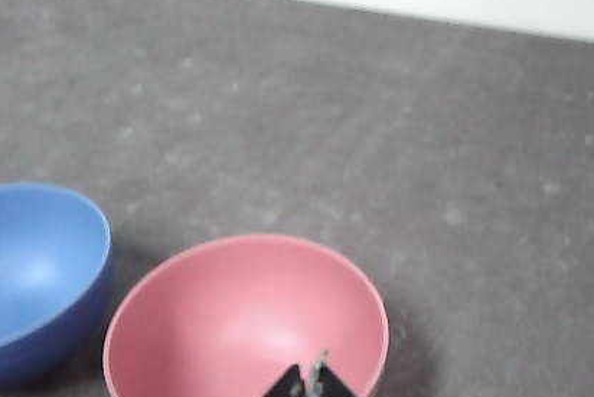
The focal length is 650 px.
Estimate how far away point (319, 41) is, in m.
0.743
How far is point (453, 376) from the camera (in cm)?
40.6
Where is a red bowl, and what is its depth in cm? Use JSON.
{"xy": [208, 329], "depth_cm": 40.8}
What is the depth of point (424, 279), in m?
0.465
